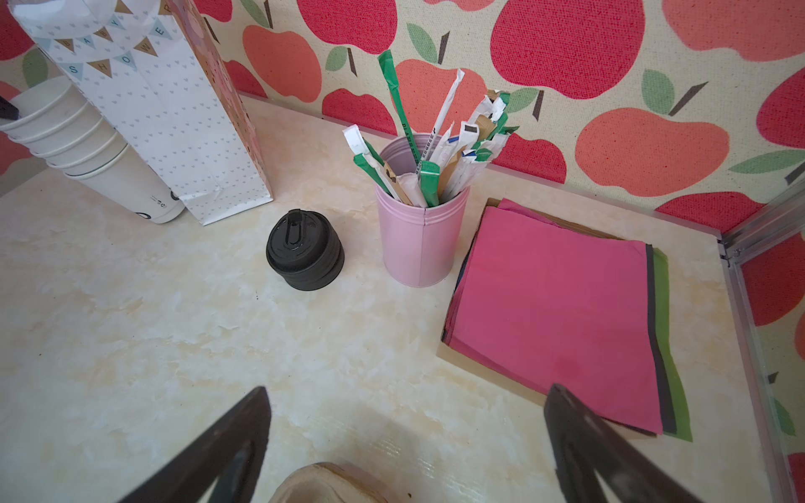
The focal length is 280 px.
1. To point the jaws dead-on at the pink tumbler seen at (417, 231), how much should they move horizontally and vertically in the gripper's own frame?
Right 12 mm, then down 32 mm
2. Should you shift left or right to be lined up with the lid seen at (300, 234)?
Left
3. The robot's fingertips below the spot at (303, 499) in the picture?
No
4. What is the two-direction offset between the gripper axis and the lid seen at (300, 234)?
Left 136 mm, then down 64 mm
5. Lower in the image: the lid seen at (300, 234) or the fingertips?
The fingertips
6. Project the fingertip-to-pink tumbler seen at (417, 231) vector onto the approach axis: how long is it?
Around 204 mm
